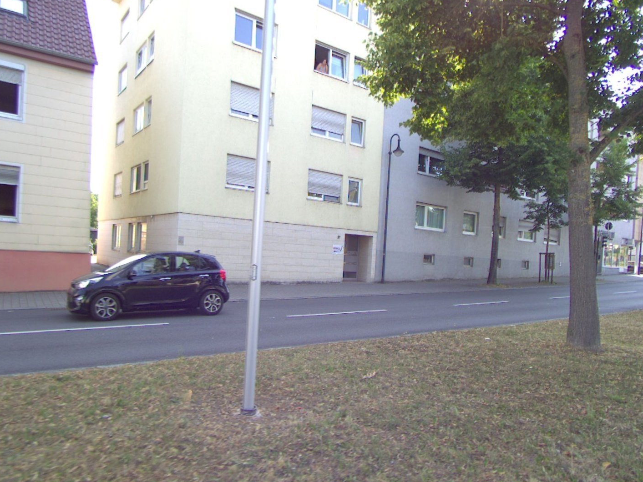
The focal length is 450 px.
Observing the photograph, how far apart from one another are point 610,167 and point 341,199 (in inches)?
893

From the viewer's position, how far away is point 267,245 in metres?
18.1

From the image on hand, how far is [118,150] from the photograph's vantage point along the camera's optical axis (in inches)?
881

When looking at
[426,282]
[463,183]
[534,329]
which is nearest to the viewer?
[534,329]

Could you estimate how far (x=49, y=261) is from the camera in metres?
13.0

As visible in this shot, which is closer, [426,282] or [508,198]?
[426,282]

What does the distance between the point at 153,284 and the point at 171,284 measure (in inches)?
17.4

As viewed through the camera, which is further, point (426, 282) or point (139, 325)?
point (426, 282)

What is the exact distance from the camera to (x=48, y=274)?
13.0 metres

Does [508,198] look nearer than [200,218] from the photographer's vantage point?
No

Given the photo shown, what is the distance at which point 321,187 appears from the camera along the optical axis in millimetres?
19810

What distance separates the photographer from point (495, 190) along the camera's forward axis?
79.4 ft

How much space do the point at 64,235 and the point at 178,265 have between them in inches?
192

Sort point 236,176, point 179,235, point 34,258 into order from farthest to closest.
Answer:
point 236,176
point 179,235
point 34,258

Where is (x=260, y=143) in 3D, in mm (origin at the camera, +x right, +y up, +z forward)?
(-523, 786, 3766)

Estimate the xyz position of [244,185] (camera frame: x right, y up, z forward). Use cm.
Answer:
(-304, 210, 1742)

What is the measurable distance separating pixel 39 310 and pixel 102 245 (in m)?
16.1

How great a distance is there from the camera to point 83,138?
44.8ft

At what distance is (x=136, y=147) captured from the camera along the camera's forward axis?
19.8 metres

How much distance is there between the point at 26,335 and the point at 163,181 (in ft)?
34.2

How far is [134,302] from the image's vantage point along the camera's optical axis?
31.1ft

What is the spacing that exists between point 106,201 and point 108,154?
8.07 feet

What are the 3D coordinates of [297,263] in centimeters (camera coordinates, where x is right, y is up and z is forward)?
(-103, -94, 1902)
